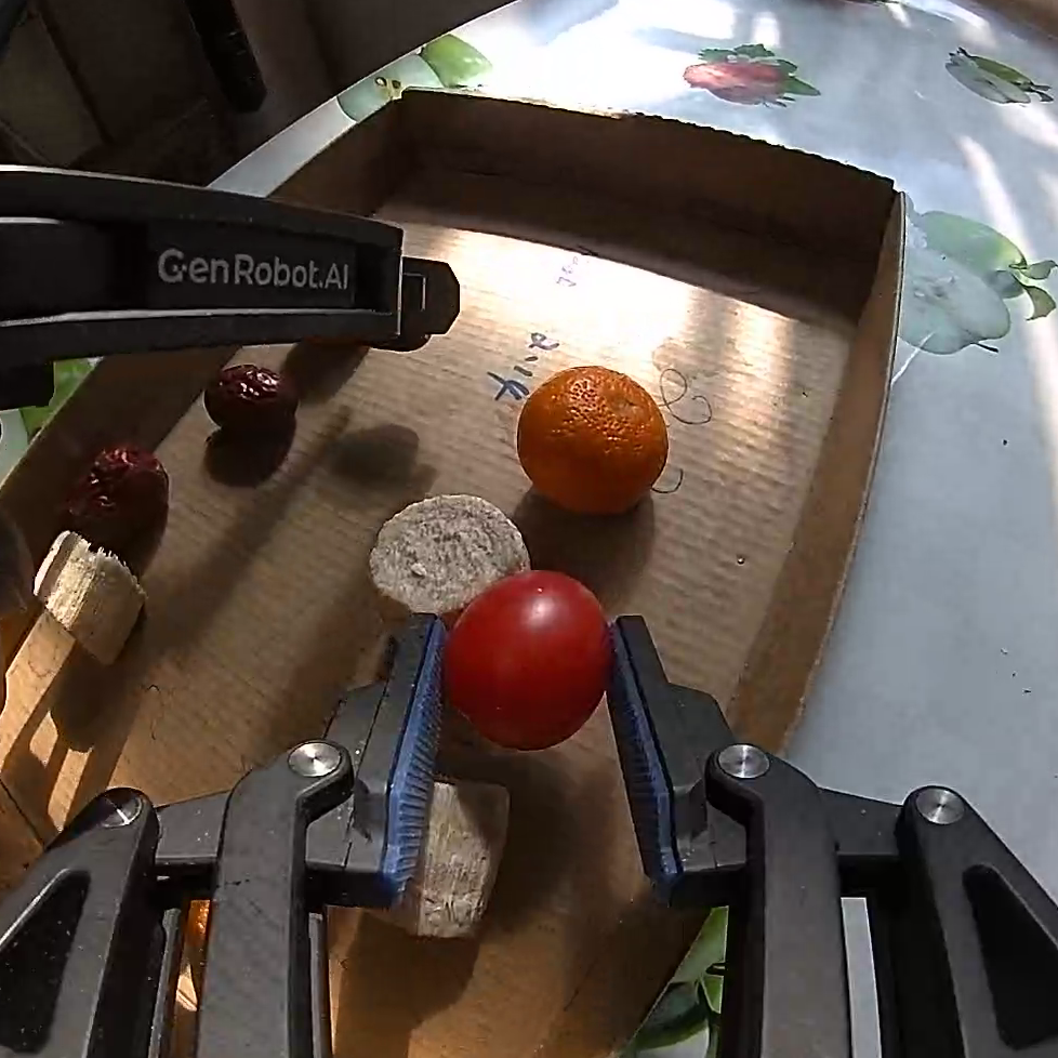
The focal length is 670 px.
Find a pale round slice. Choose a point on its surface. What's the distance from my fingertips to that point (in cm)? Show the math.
Where the fingertips would meet: pixel (524, 643), depth: about 12.9 cm
Pale round slice: pixel (449, 553), depth: about 12.8 cm
Ahead = object depth - fingertip depth = 12.8 - 12.9 = -0.1 cm
Right of the fingertips: about -1.5 cm
Down from the fingertips: about -1.8 cm
Straight-line distance = sqrt(ahead^2 + right^2 + down^2) = sqrt((-0.1)^2 + (-1.5)^2 + (-1.8)^2) = 2.3 cm
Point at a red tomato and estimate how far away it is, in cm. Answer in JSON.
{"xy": [527, 658], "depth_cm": 10.2}
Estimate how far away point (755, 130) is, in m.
0.26
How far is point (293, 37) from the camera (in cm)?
146.6
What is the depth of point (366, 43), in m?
1.57
